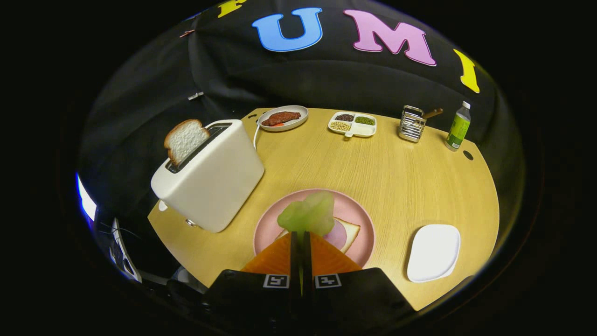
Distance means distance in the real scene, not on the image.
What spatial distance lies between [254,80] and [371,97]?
0.560 meters

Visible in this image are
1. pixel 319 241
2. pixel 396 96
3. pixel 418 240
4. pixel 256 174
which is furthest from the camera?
pixel 396 96

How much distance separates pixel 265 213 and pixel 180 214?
0.922 ft

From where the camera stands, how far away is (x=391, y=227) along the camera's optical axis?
23.5cm

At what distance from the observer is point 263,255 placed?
0.097m

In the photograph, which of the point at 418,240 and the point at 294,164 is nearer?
the point at 418,240

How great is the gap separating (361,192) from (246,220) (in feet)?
0.816

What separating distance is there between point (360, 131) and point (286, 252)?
44.9 cm

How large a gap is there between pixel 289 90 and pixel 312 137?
0.358 metres

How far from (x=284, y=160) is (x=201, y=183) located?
242mm

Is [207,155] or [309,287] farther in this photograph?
[207,155]

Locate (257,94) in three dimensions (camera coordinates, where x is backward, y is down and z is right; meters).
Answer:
(-0.676, -0.480, -0.237)

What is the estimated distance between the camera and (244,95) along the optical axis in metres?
0.691

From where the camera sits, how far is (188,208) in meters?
0.182

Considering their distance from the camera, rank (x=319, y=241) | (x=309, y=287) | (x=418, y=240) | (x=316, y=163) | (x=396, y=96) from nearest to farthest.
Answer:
(x=309, y=287) < (x=319, y=241) < (x=418, y=240) < (x=316, y=163) < (x=396, y=96)

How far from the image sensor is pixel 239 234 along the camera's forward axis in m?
0.266

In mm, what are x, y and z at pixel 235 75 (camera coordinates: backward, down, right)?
(-588, -604, -359)

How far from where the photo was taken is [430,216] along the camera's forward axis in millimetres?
226

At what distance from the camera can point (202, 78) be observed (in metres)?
0.561

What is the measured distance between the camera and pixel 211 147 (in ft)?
0.661

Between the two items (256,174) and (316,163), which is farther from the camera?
(316,163)

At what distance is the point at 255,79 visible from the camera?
59.6 centimetres

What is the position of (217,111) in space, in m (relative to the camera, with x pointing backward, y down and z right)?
(-0.756, -0.443, -0.525)
